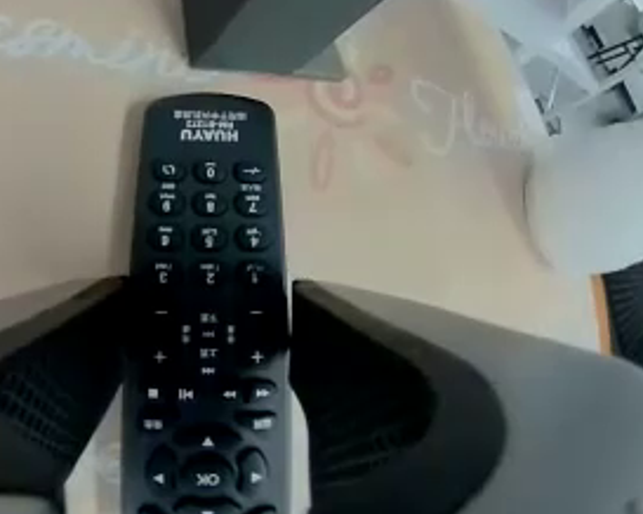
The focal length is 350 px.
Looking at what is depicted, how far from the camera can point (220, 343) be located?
108 mm

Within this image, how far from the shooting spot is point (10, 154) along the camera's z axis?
90mm

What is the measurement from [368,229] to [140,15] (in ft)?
0.50

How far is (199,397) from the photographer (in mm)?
104

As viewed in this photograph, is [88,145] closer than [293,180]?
Yes

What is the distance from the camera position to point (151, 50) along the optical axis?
0.407ft

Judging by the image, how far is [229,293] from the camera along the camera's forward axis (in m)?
0.11

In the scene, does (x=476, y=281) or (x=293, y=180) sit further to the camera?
(x=476, y=281)

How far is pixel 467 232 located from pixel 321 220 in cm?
11.0

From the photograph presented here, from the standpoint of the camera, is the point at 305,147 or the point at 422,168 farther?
the point at 422,168

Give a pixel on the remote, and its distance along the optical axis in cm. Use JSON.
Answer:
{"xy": [201, 340], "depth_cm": 10.6}

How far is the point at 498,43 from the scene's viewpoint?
349 mm

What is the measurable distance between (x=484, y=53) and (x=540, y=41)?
1036 millimetres

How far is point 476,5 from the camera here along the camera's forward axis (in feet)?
1.15

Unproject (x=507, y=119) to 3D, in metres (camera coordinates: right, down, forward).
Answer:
(0.172, -0.108, 0.305)

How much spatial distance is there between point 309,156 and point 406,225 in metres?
0.07

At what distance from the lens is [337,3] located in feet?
0.38

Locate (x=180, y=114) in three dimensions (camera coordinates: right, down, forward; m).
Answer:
(-0.045, -0.045, 0.103)
